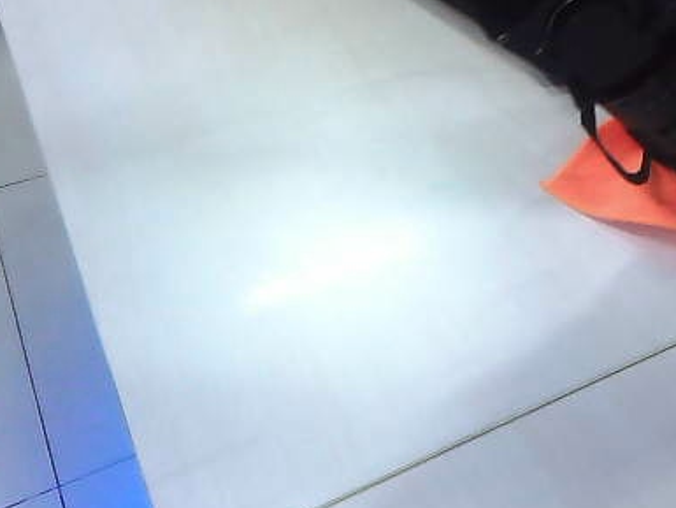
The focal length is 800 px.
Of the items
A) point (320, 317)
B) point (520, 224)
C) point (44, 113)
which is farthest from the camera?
point (44, 113)

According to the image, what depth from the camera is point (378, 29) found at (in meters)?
0.663

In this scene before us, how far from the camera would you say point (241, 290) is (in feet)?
1.653

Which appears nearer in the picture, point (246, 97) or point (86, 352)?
point (246, 97)

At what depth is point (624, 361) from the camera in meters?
0.471

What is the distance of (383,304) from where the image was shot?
497 mm

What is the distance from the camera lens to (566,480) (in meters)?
0.427

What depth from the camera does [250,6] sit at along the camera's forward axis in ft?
2.223

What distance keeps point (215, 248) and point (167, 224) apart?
0.123 feet

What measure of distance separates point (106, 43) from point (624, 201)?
411mm

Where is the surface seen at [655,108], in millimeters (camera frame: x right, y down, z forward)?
(175, -80, 422)

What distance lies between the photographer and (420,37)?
0.655m

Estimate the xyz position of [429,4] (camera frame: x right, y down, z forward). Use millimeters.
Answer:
(79, -216, 684)

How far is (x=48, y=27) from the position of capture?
0.655 meters

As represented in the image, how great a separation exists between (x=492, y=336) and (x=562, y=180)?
0.471 feet

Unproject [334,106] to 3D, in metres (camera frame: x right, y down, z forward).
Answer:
(-0.003, -0.112, 0.605)

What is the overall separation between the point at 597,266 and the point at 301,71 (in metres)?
0.276

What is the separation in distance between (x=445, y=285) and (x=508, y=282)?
0.042m

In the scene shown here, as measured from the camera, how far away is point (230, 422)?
451 mm

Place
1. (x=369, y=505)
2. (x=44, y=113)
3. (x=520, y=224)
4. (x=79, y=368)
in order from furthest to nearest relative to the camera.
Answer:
(x=79, y=368), (x=44, y=113), (x=520, y=224), (x=369, y=505)

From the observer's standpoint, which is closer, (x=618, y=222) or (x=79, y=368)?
(x=618, y=222)

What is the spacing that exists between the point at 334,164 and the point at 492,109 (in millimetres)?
135

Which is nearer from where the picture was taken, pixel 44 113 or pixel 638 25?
pixel 638 25
